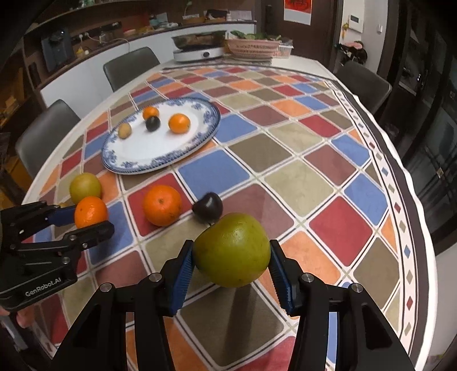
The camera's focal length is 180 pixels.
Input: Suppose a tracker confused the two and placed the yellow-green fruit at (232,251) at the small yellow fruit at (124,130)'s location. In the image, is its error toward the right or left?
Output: left
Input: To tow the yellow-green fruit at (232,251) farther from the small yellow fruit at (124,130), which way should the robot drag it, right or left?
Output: right
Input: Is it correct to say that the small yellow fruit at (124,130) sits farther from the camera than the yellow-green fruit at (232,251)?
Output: yes
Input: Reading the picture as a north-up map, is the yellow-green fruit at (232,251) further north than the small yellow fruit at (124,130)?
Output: no
